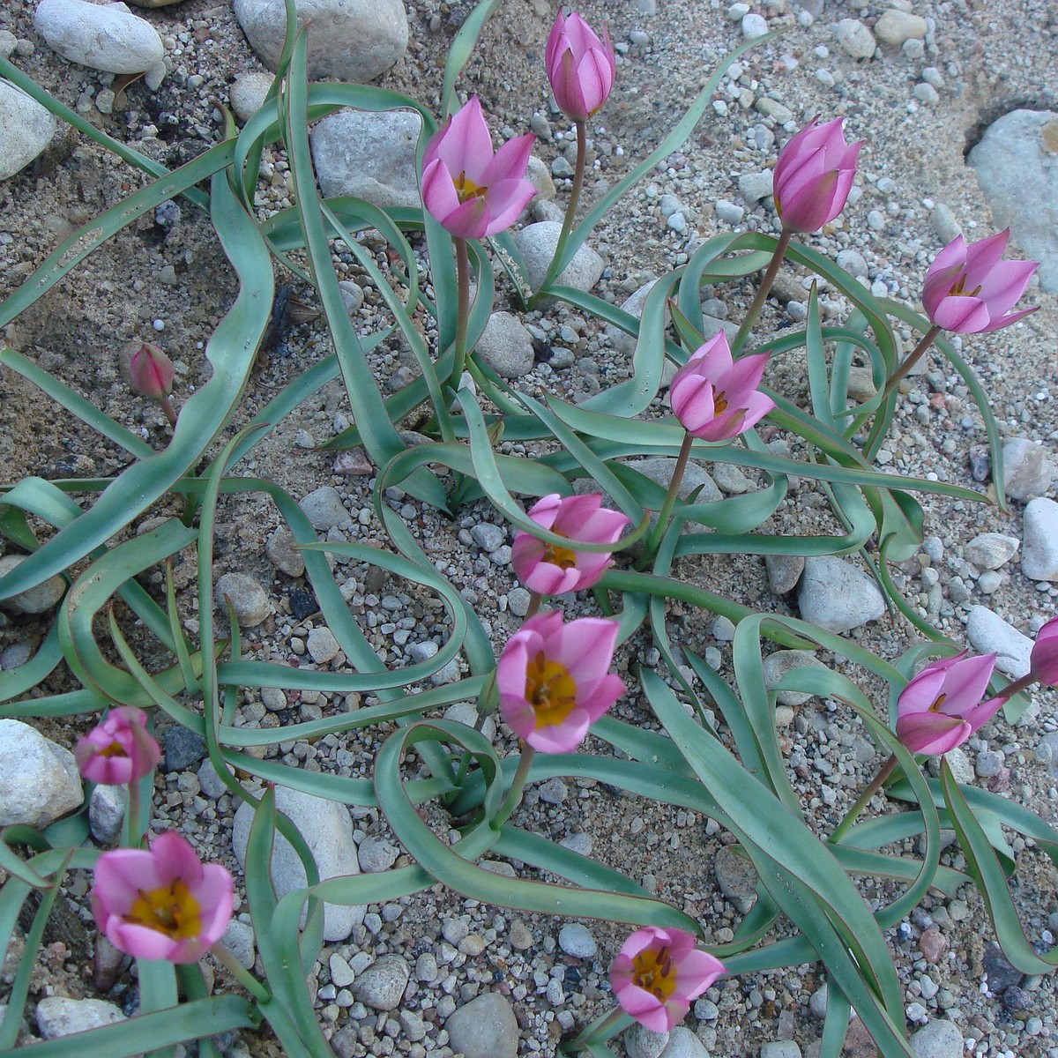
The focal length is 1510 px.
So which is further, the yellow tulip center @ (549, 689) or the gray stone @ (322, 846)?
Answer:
The gray stone
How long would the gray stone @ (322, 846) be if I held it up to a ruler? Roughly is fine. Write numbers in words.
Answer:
Six centimetres
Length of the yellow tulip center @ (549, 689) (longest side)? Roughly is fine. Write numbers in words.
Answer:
Two centimetres
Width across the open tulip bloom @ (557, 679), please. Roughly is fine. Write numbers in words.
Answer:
Four centimetres
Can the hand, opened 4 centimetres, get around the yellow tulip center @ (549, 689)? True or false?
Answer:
True
